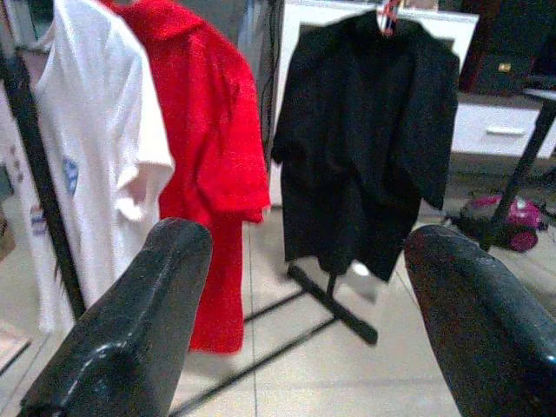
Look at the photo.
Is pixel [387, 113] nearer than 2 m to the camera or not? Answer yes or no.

Yes.

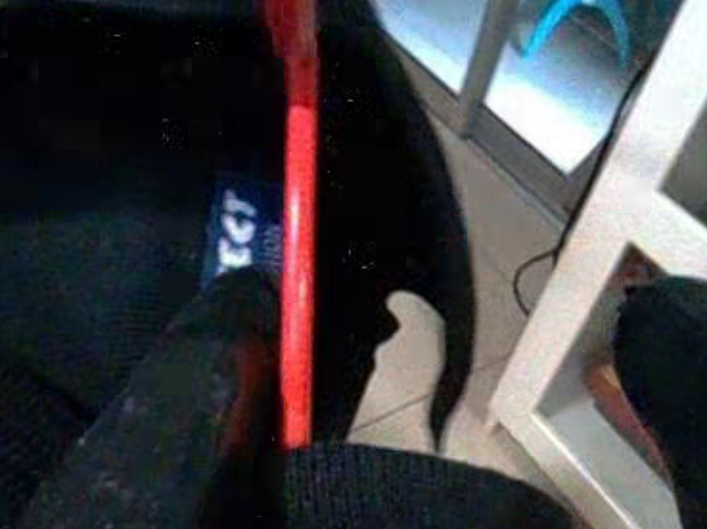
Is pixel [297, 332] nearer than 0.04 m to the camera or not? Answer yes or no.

No.

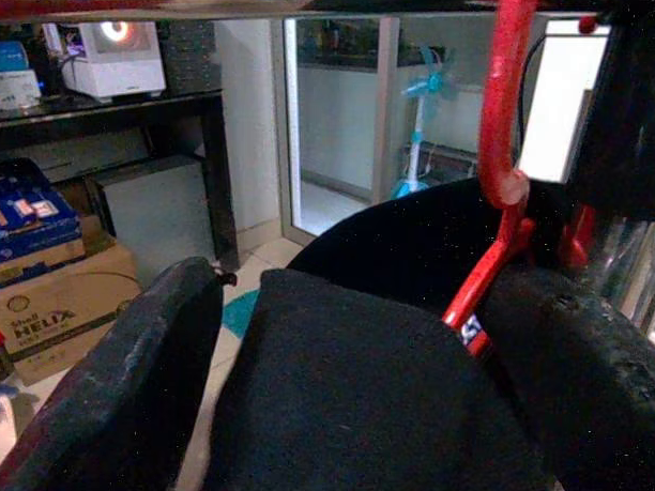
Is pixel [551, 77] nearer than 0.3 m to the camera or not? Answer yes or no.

No.

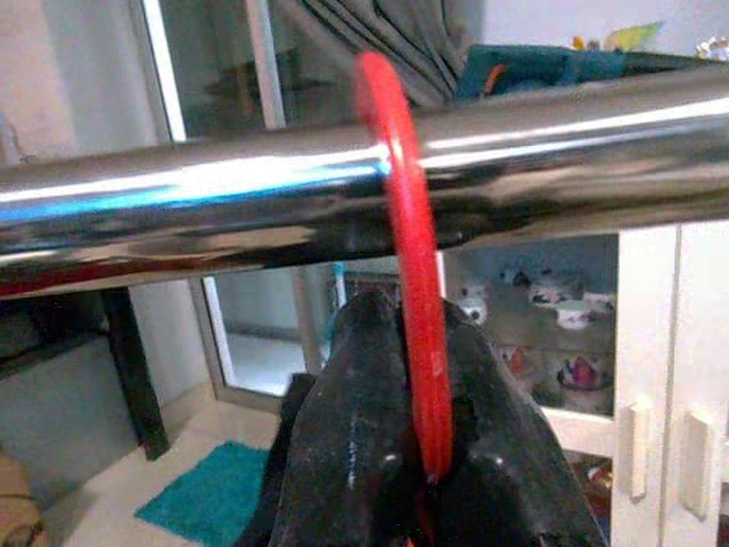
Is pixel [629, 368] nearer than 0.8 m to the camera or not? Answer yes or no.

Yes.

